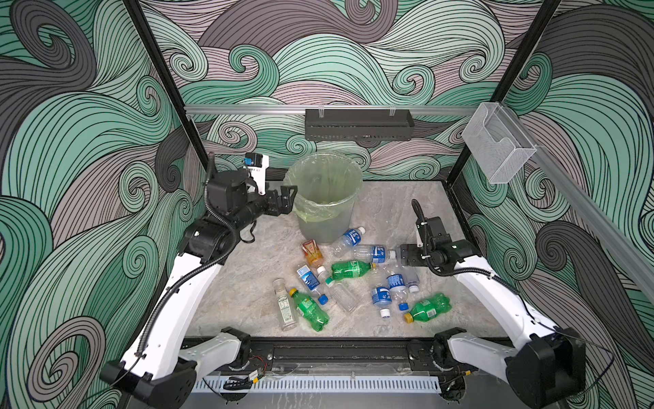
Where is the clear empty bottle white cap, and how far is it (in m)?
(342, 299), 0.865 m
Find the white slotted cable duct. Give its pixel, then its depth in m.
(260, 384), 0.712 m
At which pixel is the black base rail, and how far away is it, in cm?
(328, 355), 76.5 cm
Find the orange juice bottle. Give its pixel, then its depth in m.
(309, 247), 0.934 m
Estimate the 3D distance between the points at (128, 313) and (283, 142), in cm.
81.0
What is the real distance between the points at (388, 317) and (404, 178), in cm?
71.0
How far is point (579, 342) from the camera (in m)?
0.39
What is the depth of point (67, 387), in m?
0.55
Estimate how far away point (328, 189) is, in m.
1.06
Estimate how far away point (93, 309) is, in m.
0.61
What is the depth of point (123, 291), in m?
0.70
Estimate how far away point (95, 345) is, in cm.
61.8
